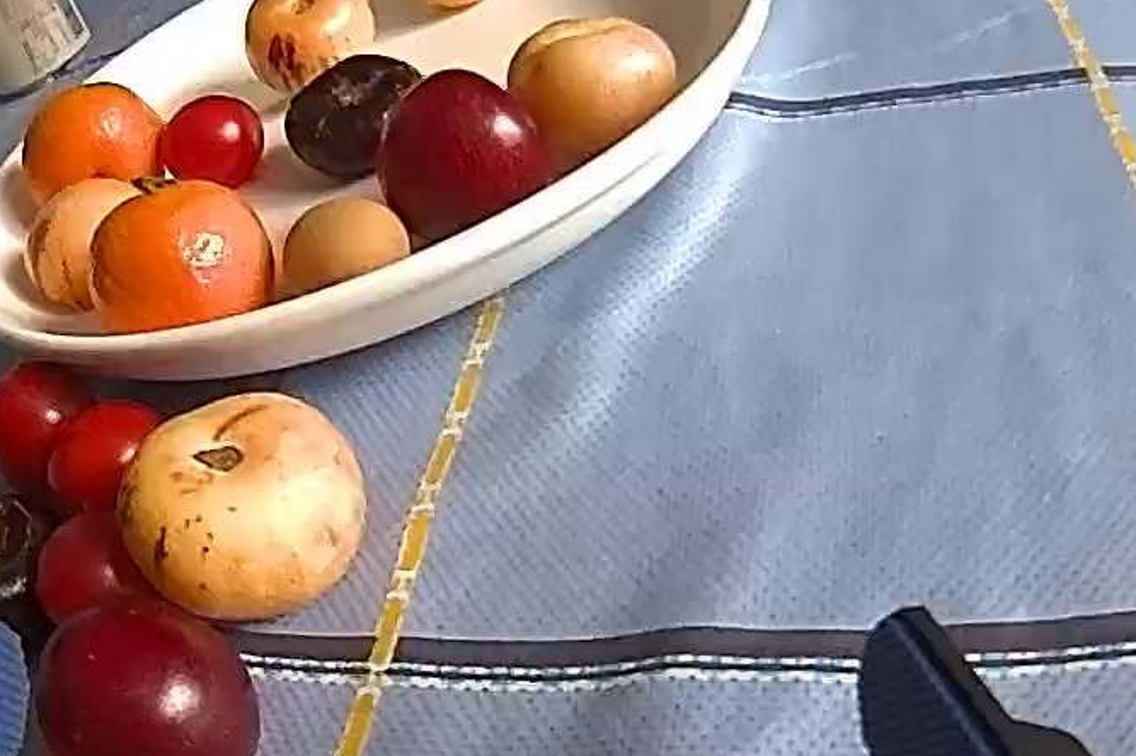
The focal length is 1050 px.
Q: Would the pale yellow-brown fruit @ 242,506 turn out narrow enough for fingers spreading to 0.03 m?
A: No.
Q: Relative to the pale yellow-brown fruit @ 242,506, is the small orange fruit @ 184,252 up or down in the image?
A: Up.
